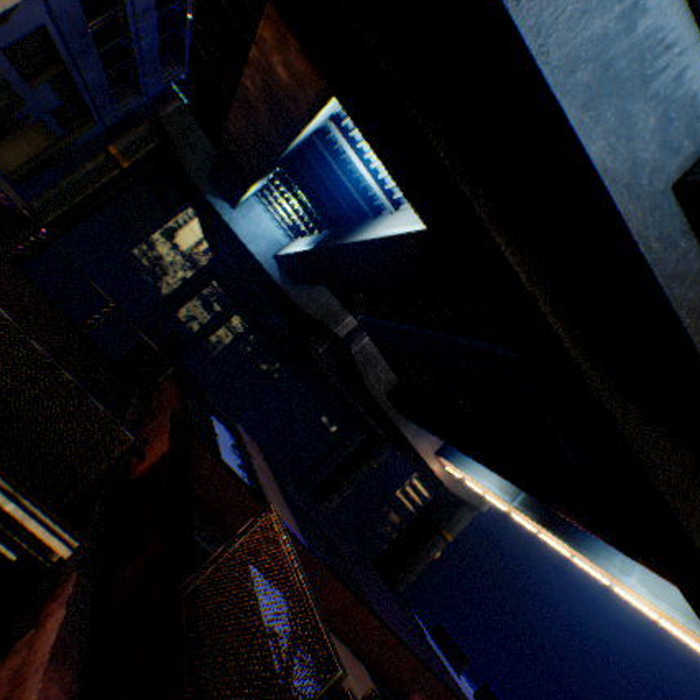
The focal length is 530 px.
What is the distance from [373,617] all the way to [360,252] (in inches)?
405

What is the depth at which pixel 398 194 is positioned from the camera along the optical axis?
1516 centimetres

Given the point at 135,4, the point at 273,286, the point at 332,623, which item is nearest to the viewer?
the point at 332,623

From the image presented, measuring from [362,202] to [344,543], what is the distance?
1984 cm

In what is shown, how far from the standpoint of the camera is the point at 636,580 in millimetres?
19968

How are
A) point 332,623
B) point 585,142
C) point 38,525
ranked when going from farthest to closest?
point 332,623
point 38,525
point 585,142

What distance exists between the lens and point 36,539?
691 cm

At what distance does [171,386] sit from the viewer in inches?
564

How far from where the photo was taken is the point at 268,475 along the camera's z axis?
24634mm

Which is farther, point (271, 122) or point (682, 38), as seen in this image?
point (271, 122)

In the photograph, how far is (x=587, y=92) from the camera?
5064 millimetres

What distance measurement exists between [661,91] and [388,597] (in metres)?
27.4

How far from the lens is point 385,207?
16.8 metres

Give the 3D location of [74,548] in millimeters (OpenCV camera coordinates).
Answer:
(-3392, 2432, 6908)

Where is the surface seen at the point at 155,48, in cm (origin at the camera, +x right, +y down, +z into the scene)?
(-934, -1465, 2520)

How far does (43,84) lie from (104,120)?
8.04 metres

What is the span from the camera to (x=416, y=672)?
1449cm

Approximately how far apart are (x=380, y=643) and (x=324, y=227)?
1654 cm

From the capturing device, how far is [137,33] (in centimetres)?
2250

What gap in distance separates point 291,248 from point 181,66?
14318mm

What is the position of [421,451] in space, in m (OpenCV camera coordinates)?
(4.82, 6.55, 34.88)

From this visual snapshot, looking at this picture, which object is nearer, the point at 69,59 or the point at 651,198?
the point at 651,198

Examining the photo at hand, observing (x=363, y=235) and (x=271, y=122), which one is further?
(x=363, y=235)
